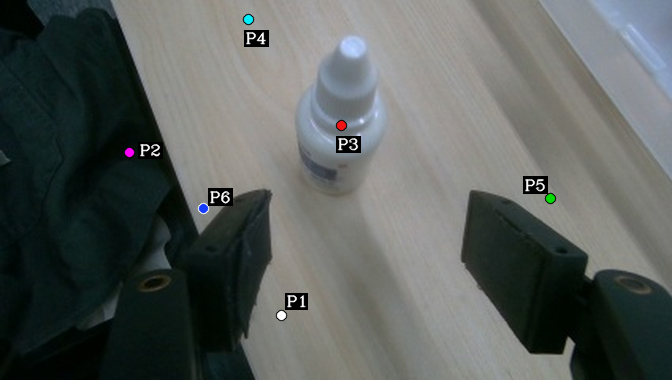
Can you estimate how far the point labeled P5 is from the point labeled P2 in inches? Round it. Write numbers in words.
Nine inches.
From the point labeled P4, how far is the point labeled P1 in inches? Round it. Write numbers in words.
Six inches.
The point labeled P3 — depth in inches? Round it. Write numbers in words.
Four inches.
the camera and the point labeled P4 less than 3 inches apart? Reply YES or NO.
NO.
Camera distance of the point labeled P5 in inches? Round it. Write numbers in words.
Six inches.
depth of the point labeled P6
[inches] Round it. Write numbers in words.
Six inches.
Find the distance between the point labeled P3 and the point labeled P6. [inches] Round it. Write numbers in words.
Three inches.
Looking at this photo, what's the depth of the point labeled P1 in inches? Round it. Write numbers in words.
Six inches.
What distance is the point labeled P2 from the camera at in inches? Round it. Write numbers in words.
Eight inches.
